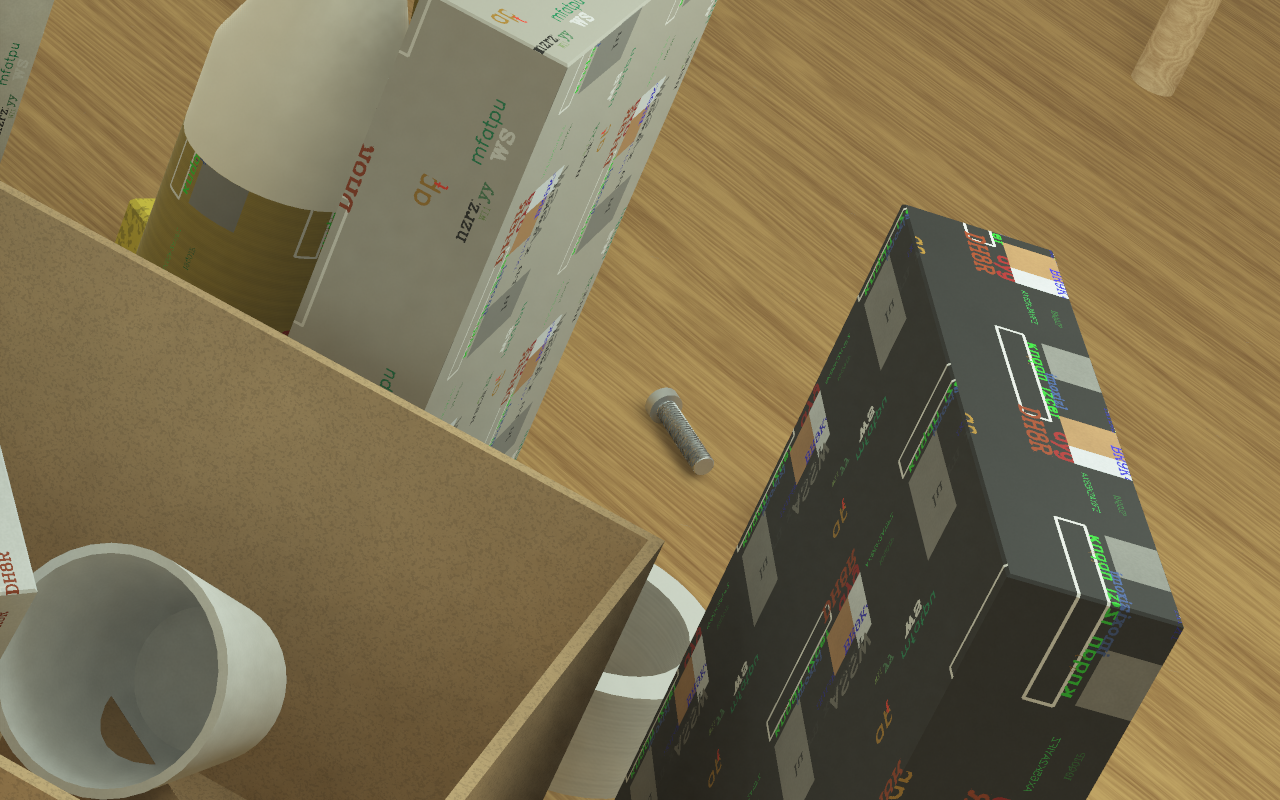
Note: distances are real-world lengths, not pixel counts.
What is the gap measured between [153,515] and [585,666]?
176 millimetres

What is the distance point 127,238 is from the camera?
1.423 m

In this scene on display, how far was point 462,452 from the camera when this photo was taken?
1.101 metres

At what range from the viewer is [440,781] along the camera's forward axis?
1.152m

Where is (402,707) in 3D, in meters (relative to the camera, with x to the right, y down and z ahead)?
(-0.079, 0.102, 1.146)

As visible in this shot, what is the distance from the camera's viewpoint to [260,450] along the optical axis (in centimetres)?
112.6

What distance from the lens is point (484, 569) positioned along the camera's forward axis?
1115 millimetres

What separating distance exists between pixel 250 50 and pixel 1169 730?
51.0 cm

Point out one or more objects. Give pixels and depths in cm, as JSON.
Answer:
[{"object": "cup", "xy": [139, 661], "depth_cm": 109.1}]

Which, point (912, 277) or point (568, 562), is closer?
point (912, 277)

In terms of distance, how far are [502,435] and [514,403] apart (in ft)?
0.056

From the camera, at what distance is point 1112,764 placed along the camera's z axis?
141.8cm

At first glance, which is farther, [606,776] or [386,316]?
[606,776]

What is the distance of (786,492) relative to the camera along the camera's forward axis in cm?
108.8

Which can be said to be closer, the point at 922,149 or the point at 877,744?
the point at 877,744

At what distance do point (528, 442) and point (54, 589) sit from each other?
1.474 feet

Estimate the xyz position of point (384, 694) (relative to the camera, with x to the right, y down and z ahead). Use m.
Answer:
(-0.085, 0.098, 1.146)

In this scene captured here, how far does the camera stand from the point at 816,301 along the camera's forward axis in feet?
5.476
